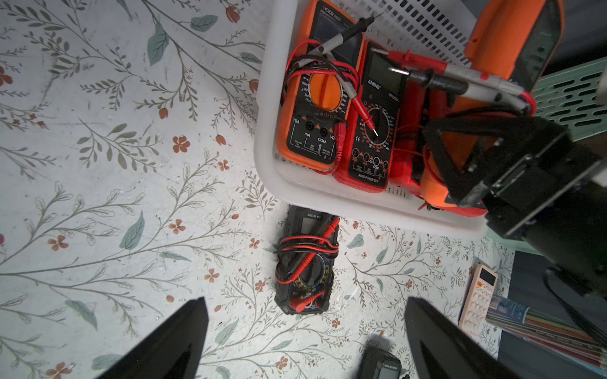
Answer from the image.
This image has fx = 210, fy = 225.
Query: Quick one: is the white perforated basket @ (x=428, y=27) leftward of the tool tip?
Result: No.
Query: How far are the tips of the gripper jaws from the orange multimeter @ (x=317, y=99), in cm? Digits only.
Result: 20.6
Query: Measured only along the gripper's pointing direction, how far away from the fingertips is the white perforated basket, in cm? Digits only.
Result: 27.9
